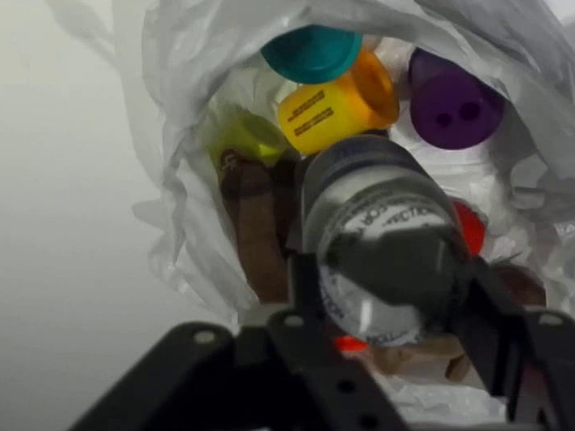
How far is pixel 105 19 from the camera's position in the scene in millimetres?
353

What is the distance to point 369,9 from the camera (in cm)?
23.5

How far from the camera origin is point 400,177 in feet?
0.559

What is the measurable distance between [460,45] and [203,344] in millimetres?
179

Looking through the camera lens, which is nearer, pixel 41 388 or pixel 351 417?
pixel 351 417

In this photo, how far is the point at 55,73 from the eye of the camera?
38.1cm

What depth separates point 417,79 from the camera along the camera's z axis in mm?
302

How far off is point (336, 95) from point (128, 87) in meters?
0.145

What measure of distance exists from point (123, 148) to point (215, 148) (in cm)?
8.9

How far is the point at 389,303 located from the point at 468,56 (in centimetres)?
13.4

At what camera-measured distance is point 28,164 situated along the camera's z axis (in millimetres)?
434

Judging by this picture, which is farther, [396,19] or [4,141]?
[4,141]

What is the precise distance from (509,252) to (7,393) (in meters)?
0.545

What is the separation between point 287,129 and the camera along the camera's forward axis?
340 mm

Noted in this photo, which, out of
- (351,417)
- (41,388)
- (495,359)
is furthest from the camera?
(41,388)

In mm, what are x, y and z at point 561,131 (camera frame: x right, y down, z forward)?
(126, -38, 275)

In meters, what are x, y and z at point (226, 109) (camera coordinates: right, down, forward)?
(-0.038, -0.065, 0.365)

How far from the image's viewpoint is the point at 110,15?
0.350 metres

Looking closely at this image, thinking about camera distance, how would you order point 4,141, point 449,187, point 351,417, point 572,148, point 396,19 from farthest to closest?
point 4,141
point 449,187
point 572,148
point 396,19
point 351,417

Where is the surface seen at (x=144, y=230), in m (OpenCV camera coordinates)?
(-0.110, 0.012, 0.459)

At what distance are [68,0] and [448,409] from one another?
35.1cm

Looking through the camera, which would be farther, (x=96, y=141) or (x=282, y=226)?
(x=96, y=141)

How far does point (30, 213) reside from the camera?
465 millimetres
